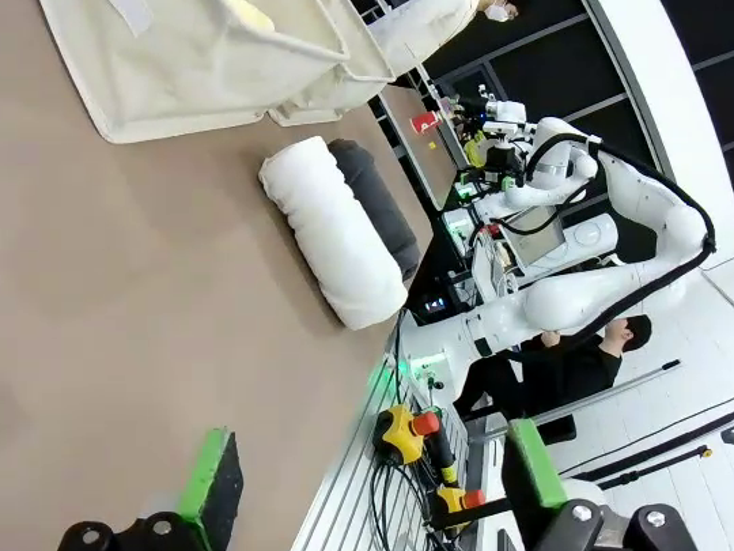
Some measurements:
The white towel seen at (335, 227) is at a depth of 49.9 cm.
The point at (359, 225) is at a depth of 51.3 cm.
The point at (383, 436) is at a depth of 80.2 cm.
The point at (49, 75) is at a depth of 28.7 cm.
The point at (658, 388) is at a depth of 283.9 cm.
The point at (729, 90) is at a depth of 327.6 cm.
